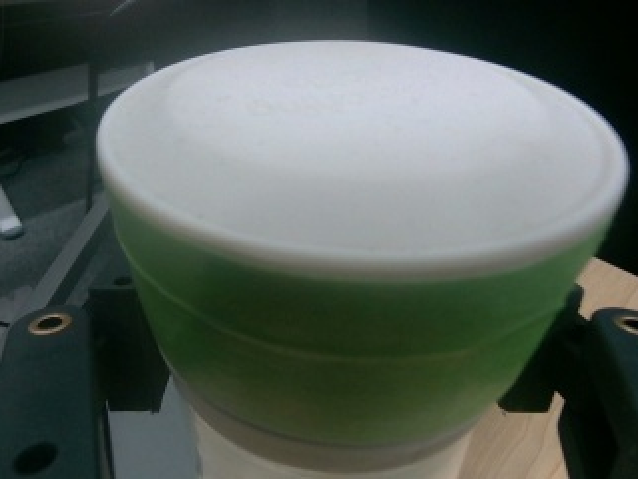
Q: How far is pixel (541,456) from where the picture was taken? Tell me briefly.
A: From the viewpoint of this photo, pixel (541,456) is 12.5 inches away.
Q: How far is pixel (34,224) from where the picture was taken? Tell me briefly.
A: From the viewpoint of this photo, pixel (34,224) is 56.5 inches away.
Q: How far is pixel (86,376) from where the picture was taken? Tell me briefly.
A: From the viewpoint of this photo, pixel (86,376) is 2.3 inches away.
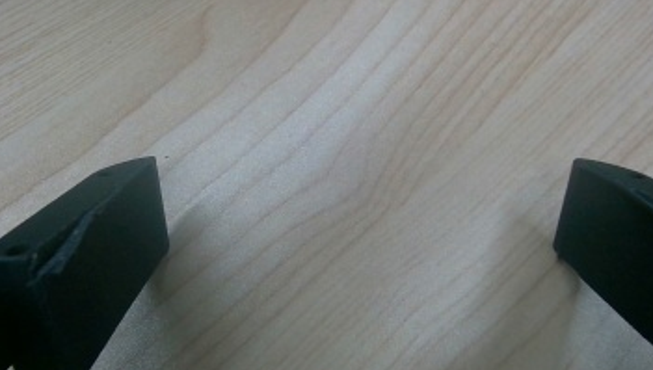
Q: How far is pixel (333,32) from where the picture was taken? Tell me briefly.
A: From the viewpoint of this photo, pixel (333,32) is 6.2 inches away.
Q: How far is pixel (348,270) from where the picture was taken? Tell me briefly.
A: From the viewpoint of this photo, pixel (348,270) is 5.3 inches away.
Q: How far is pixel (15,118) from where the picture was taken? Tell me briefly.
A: From the viewpoint of this photo, pixel (15,118) is 5.7 inches away.
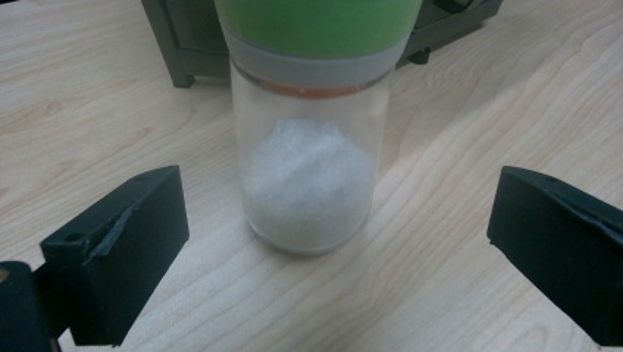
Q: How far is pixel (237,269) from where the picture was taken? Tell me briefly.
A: From the viewpoint of this photo, pixel (237,269) is 6.7 inches away.
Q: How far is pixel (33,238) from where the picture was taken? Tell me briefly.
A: From the viewpoint of this photo, pixel (33,238) is 6.9 inches away.
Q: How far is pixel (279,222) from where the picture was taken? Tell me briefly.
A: From the viewpoint of this photo, pixel (279,222) is 6.2 inches away.
